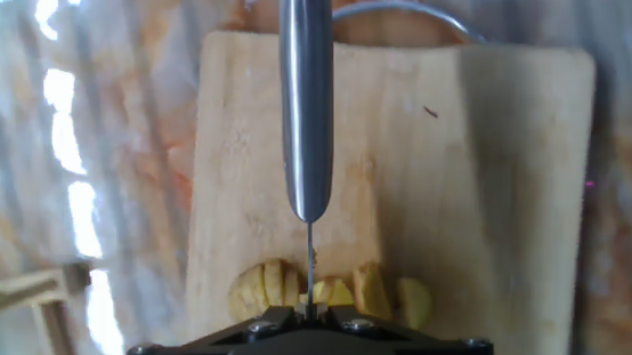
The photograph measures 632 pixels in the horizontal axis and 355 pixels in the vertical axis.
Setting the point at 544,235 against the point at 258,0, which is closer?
the point at 544,235

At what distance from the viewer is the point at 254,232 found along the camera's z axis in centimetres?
32.7

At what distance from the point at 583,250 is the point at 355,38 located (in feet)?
0.625

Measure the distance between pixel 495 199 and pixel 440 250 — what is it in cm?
4.4

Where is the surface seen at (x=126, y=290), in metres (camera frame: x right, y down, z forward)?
(-0.133, 0.079, 0.364)

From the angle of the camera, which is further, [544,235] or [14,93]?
[14,93]

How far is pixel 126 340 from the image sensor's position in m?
0.367

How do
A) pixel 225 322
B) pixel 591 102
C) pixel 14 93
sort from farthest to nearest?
pixel 14 93
pixel 225 322
pixel 591 102

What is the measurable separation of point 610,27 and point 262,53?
208 mm

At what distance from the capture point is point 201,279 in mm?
336

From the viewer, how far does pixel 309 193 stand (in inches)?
6.32

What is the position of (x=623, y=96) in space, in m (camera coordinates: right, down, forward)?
(0.181, -0.048, 0.304)

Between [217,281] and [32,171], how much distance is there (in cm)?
15.9

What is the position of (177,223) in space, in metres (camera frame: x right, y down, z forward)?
(-0.095, 0.031, 0.355)

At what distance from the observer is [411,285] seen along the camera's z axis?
1.018 feet

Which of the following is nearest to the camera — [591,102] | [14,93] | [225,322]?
[591,102]

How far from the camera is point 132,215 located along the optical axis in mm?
360

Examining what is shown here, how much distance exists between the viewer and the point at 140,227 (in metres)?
0.359

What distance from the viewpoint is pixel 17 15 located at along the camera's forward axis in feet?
1.195

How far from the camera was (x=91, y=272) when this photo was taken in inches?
14.48

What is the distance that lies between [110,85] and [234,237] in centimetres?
13.8

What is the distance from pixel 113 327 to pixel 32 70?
189 millimetres
